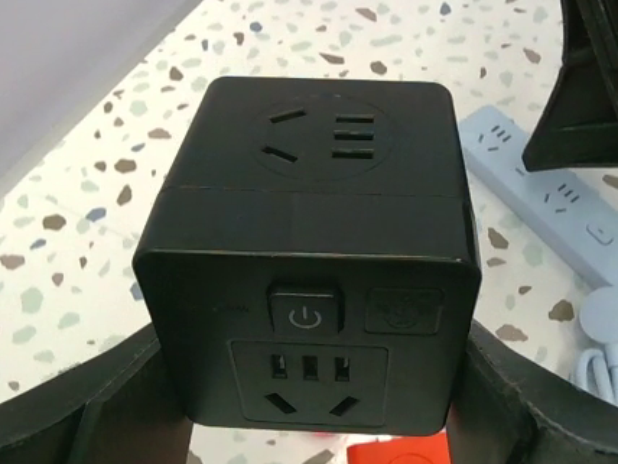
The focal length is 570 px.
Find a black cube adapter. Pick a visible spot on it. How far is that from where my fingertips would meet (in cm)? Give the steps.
Where the fingertips would meet: at (318, 314), depth ≈ 14.8 cm
Black cube adapter: at (306, 260), depth ≈ 9.0 cm
Ahead = object depth − fingertip depth = 9.0 − 14.8 = -5.8 cm
Right of the fingertips ≈ 0.1 cm
Down from the fingertips ≈ -1.8 cm
Straight-line distance = √(ahead² + right² + down²) = √((-5.8)² + 0.1² + (-1.8)²) = 6.1 cm
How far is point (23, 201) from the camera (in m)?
0.45
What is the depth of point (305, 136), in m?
0.11
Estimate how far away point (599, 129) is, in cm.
30.4
